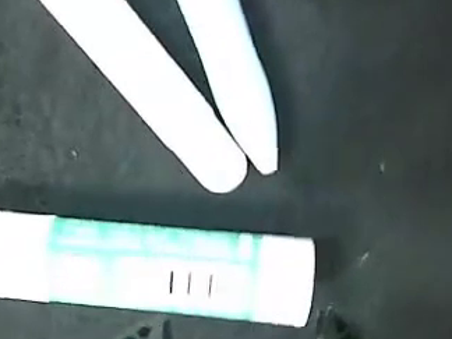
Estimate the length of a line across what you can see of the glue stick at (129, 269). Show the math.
True span ≈ 2.0 cm
Edge pixels: (126, 309), (134, 224)
Span in pixels = √((134 − 126)² + (309 − 224)²) = 85 px
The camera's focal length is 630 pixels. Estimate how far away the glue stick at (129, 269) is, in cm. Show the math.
Depth = focal length × true span / span in pixels = 630 × 2.0 / 85 = 14.8 cm
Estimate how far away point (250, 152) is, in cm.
13.7
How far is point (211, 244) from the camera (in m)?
0.14
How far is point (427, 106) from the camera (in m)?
0.13
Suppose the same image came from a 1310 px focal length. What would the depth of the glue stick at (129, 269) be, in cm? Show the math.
Depth = focal length × true span / span in pixels = 1310 × 2.0 / 85 = 30.8 cm
